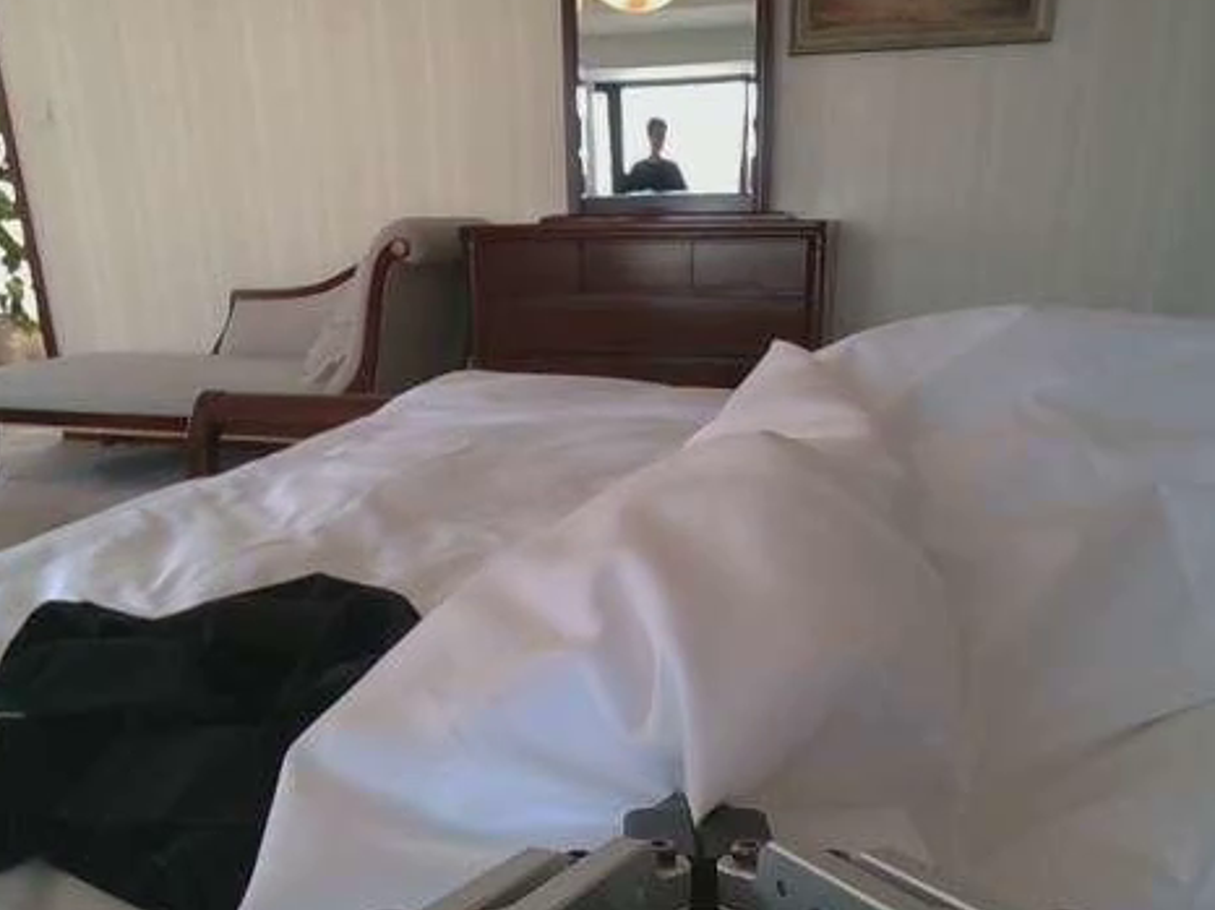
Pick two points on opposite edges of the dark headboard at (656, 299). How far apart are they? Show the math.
True size ≈ 111.3 cm
Opposite edges: (473, 299), (825, 299)
Size in pixels = 825 - 473 = 352 px
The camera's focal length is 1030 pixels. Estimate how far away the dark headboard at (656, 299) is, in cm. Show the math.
Distance = focal length × true size / size in pixels = 1030 × 111.3 / 352 = 325.7 cm
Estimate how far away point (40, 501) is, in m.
3.45
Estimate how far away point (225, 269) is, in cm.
398.5
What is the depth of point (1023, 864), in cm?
34.1
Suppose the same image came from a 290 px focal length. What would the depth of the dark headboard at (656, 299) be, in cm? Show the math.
Distance = focal length × true size / size in pixels = 290 × 111.3 / 352 = 91.7 cm
